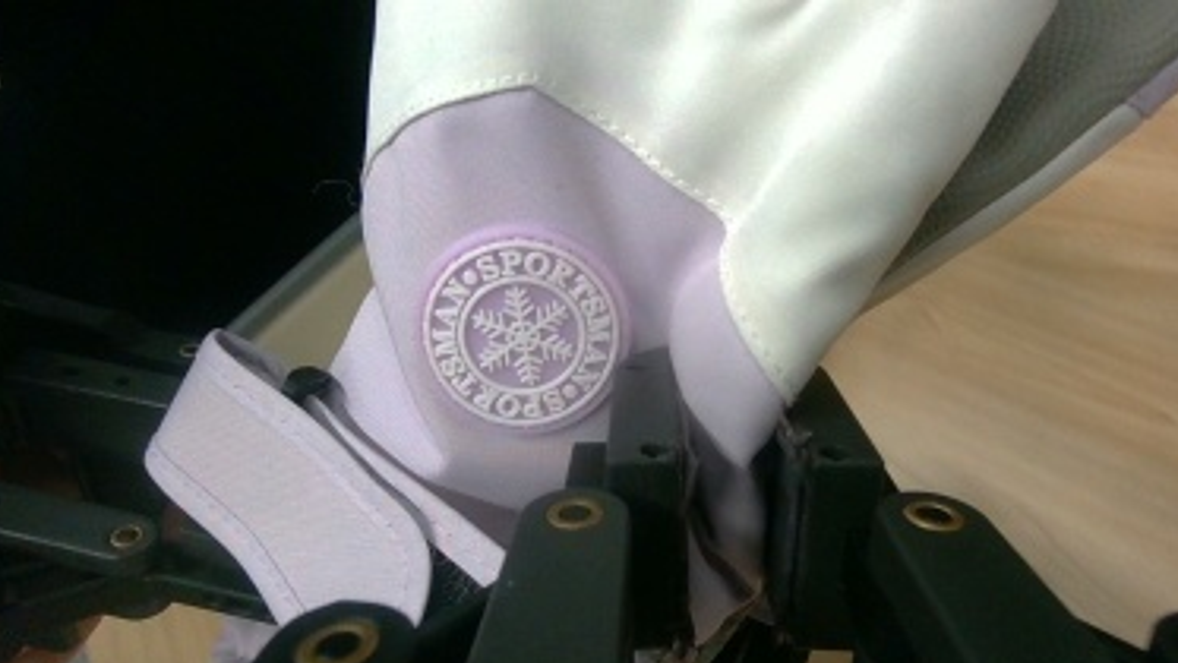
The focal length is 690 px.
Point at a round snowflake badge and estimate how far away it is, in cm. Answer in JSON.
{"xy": [525, 336], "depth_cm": 9.2}
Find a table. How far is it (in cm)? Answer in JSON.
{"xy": [1084, 364], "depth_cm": 27.0}
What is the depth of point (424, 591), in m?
0.095
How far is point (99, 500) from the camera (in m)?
0.155
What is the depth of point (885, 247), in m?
0.082
